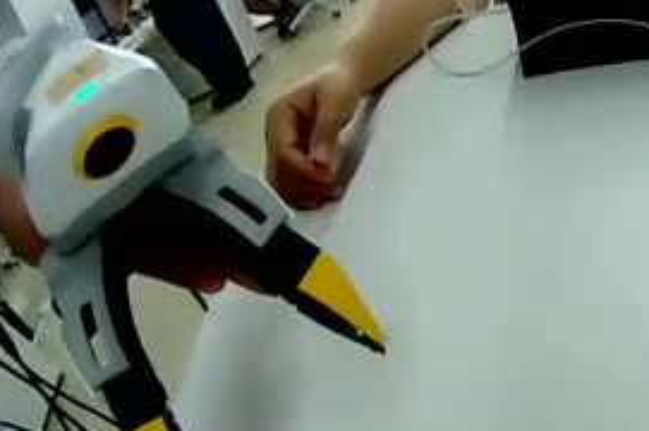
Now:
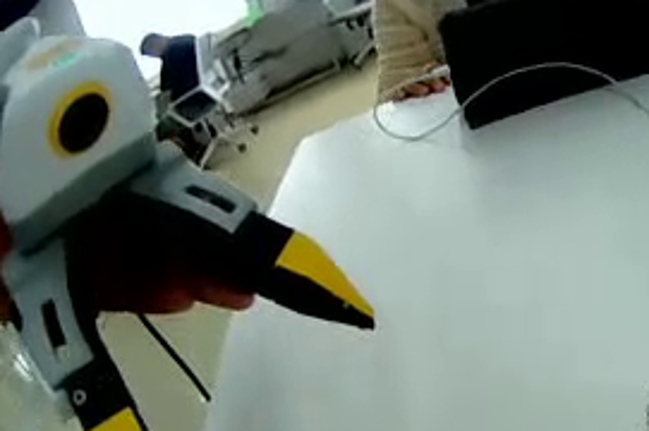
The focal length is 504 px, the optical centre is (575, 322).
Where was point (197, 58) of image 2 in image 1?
out of view
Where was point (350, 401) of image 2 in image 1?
[316, 387]
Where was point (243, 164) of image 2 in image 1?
[334, 31]
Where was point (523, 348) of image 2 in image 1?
[489, 384]
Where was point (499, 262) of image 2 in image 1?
[499, 265]
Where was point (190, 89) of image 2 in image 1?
out of view
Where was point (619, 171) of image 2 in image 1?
out of view
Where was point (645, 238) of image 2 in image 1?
out of view
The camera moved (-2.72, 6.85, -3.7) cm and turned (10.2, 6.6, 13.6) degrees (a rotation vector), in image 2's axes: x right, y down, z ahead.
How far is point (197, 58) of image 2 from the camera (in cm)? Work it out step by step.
Match in image 1: out of view, so can't triangulate
Estimated depth ≈ 229.9 cm
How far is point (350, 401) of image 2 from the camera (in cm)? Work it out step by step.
Match in image 1: (316, 387)
Lens distortion: too large to triangulate
Estimated depth ≈ 25.3 cm
